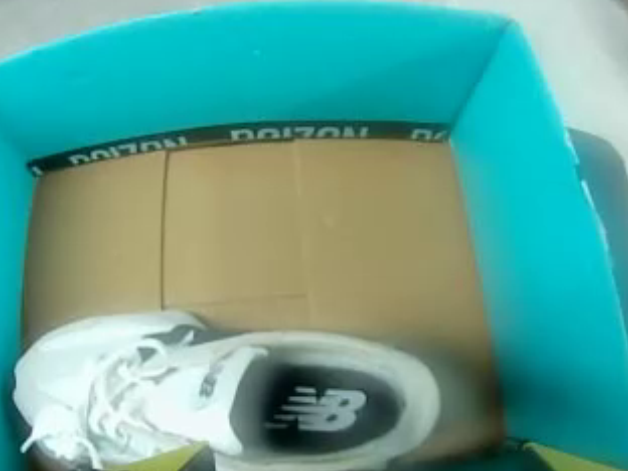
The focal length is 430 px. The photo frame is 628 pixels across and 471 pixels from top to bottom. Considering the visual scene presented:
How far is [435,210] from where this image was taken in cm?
34.6

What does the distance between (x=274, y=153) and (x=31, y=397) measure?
26.9 centimetres

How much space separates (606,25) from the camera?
1.69 m

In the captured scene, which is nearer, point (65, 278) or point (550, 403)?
point (550, 403)

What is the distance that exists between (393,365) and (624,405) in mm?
123

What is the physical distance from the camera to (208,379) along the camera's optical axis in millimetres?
186

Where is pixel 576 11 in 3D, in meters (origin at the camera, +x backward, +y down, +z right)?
(-1.699, -1.252, 1.299)

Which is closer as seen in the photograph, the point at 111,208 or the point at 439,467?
the point at 439,467

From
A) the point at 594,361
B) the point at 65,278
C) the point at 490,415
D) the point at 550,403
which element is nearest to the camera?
the point at 594,361

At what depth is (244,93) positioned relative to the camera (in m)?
0.30

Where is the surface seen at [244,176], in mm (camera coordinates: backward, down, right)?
(-353, -50, -59)

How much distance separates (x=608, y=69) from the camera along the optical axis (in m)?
1.55

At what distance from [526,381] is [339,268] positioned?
0.534 ft

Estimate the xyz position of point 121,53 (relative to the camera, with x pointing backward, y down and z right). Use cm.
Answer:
(-24.4, -12.3, -12.9)

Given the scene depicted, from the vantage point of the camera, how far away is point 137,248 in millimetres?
328

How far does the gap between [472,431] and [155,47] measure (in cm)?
35.1

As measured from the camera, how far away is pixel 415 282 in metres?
0.32

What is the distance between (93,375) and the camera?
0.22 meters

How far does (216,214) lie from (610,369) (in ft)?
0.98

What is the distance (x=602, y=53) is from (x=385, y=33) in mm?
2038

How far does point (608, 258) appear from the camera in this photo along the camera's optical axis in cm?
17.6

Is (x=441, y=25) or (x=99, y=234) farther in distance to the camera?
(x=99, y=234)

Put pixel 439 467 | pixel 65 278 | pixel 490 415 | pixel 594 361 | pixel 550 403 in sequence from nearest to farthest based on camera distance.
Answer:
1. pixel 594 361
2. pixel 550 403
3. pixel 439 467
4. pixel 490 415
5. pixel 65 278
